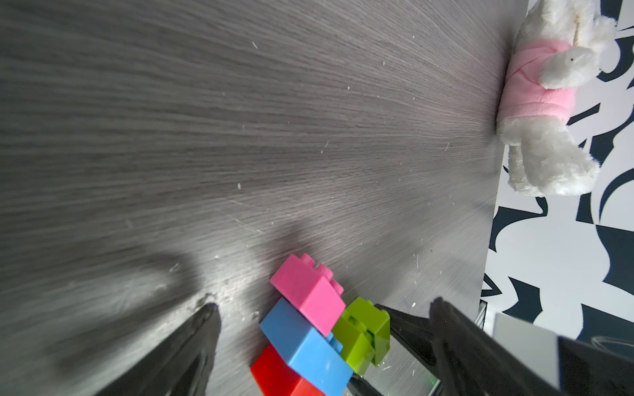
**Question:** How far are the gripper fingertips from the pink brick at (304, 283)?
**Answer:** 2.3 cm.

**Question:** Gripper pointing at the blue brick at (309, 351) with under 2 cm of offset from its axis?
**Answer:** No.

